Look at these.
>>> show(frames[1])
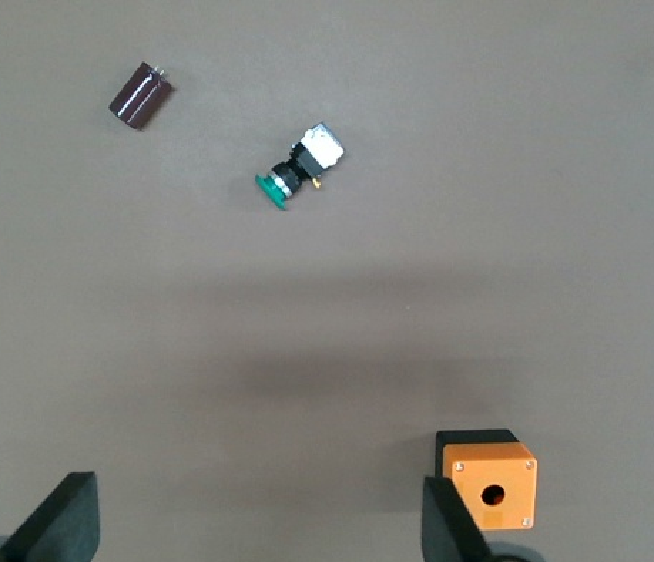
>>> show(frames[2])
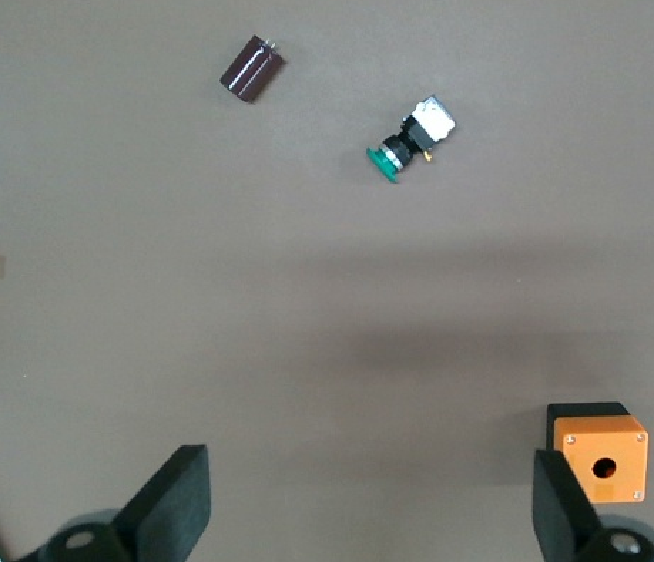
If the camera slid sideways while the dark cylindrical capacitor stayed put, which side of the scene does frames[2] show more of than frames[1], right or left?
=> left
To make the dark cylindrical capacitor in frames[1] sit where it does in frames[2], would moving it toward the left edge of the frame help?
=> no
